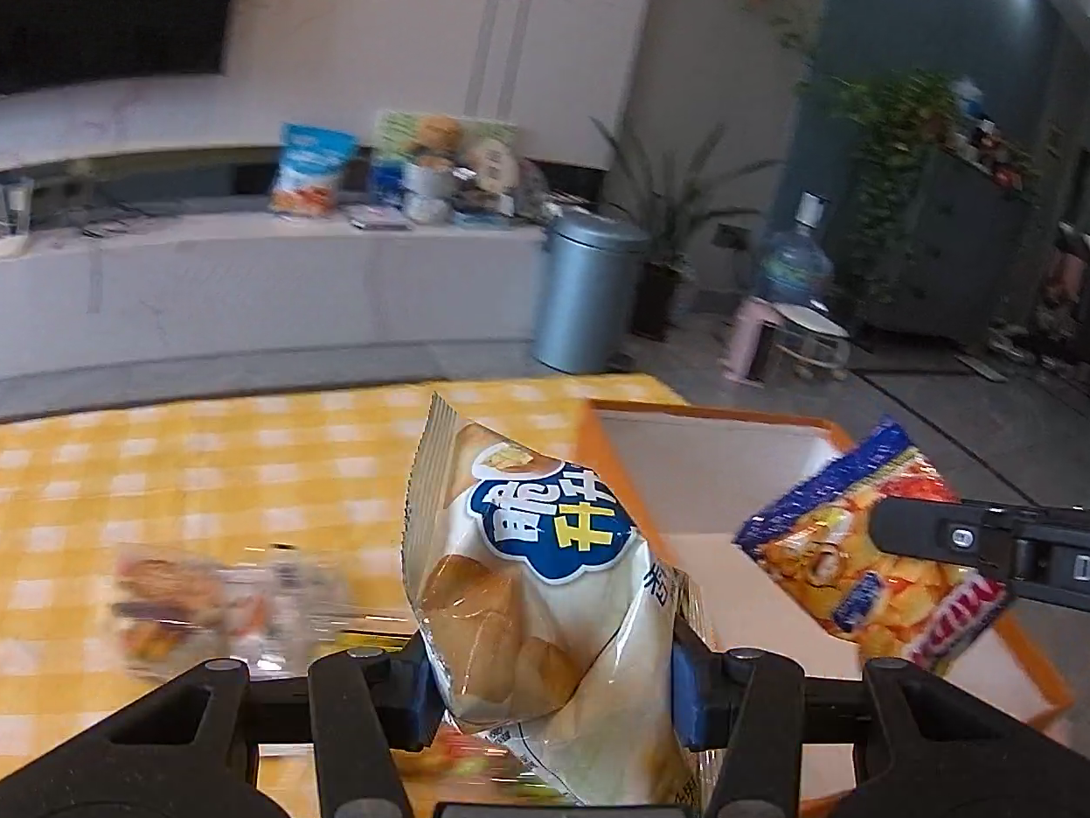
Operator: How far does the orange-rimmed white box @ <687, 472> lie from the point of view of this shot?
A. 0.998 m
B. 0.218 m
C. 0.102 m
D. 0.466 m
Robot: D
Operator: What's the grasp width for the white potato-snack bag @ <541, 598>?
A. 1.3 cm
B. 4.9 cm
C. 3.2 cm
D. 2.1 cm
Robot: B
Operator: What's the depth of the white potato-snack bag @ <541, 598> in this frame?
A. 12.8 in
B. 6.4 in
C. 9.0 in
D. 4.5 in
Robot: D
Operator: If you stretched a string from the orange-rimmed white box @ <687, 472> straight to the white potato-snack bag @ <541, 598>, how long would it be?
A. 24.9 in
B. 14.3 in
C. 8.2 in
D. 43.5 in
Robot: B
